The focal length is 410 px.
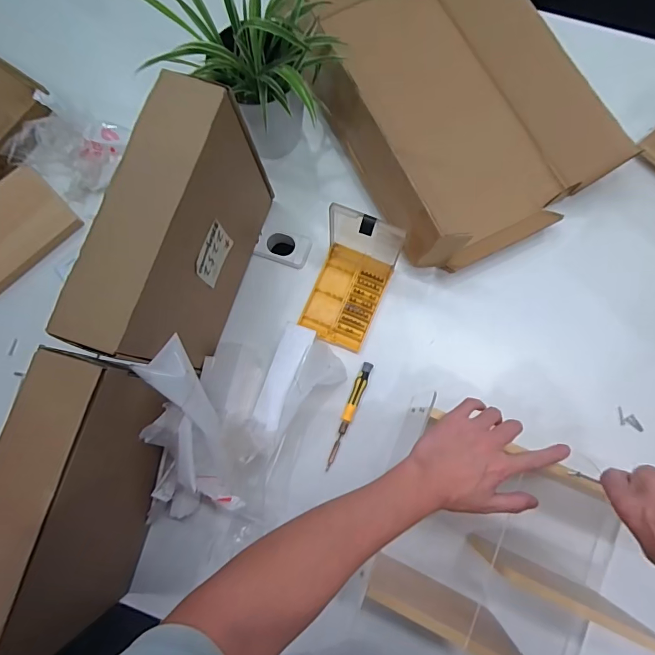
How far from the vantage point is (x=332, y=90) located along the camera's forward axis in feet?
2.27

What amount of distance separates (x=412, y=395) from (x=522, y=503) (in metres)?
0.24

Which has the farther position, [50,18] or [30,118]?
[50,18]

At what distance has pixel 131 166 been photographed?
43.5cm

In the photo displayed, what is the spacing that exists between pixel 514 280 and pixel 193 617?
2.097 ft

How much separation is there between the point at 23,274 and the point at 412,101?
0.75 m

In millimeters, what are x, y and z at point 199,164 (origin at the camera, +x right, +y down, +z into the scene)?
(-141, -179, 453)

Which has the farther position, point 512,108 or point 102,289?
point 512,108

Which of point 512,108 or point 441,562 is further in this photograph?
point 512,108

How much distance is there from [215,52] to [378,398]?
22.11 inches

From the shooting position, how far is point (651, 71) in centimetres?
73.8

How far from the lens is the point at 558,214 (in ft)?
2.19

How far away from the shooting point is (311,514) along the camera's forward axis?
0.39 meters

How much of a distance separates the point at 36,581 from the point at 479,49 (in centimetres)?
97.7

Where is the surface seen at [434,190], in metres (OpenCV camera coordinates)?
(0.185, -0.238, 0.716)

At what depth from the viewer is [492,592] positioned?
60.6 cm

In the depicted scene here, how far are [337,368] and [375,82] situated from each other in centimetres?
54.4

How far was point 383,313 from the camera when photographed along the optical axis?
0.69m

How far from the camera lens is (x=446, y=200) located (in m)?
0.72

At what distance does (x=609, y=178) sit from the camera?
0.70 meters

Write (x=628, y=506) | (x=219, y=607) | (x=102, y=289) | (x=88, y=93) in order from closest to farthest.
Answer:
(x=219, y=607), (x=628, y=506), (x=102, y=289), (x=88, y=93)

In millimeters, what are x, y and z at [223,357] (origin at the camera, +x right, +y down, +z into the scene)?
(-164, 48, 650)

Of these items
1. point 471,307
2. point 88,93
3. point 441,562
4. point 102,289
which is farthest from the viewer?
point 88,93
